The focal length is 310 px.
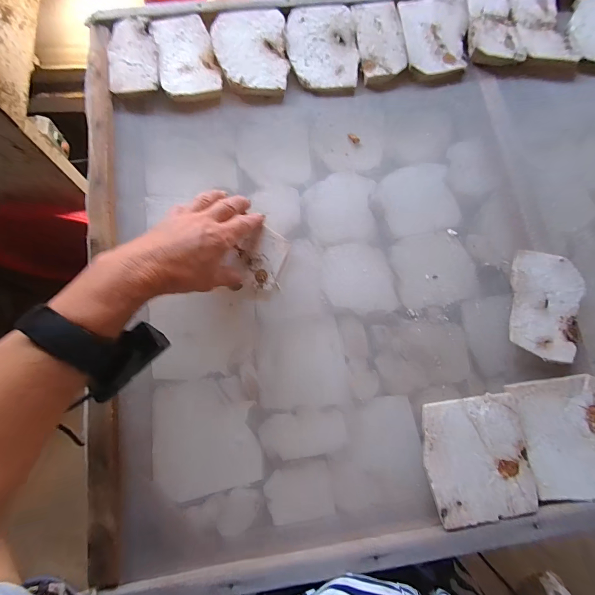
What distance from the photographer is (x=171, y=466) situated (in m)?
0.33

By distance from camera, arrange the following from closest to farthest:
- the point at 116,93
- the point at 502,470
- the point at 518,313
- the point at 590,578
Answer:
the point at 502,470
the point at 518,313
the point at 116,93
the point at 590,578

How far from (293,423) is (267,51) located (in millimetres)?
475

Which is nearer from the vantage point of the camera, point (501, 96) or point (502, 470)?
point (502, 470)

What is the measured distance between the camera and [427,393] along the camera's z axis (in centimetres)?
37.2

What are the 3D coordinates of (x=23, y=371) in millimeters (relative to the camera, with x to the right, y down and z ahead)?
(-176, 48, 198)

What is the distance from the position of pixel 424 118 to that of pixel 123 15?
41.6 cm

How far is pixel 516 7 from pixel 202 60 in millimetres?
437

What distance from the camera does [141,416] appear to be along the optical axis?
34.3 cm

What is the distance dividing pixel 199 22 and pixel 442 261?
443 millimetres

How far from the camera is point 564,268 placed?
1.132ft

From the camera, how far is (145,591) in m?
0.27

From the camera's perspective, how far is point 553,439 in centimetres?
30.8

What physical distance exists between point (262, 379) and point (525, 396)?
0.28 m

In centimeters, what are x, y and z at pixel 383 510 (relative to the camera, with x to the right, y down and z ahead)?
(8.9, 21.9, 31.8)

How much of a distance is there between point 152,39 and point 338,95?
0.25m

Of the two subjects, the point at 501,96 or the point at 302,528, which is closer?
the point at 302,528

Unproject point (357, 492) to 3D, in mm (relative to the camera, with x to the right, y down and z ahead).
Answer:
(64, 206, 327)

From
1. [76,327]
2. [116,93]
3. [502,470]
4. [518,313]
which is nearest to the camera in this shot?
[76,327]

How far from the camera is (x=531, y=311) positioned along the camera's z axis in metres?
0.34

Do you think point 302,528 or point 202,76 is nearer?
point 302,528

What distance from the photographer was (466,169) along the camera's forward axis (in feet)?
1.38

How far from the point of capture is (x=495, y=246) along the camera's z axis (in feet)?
1.23
